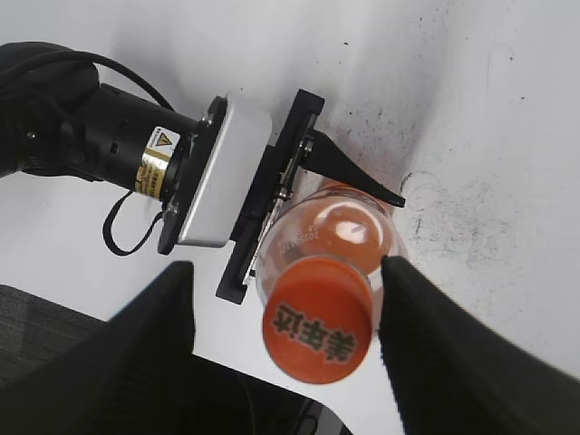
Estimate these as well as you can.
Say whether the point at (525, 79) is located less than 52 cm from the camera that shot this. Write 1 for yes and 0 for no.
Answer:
1
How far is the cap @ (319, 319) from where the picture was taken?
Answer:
approximately 11.1 cm
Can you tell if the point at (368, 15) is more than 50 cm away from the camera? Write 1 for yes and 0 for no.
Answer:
0
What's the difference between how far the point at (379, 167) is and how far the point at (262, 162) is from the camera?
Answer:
approximately 7.6 cm
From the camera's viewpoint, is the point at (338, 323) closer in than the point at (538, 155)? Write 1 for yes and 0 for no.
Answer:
1
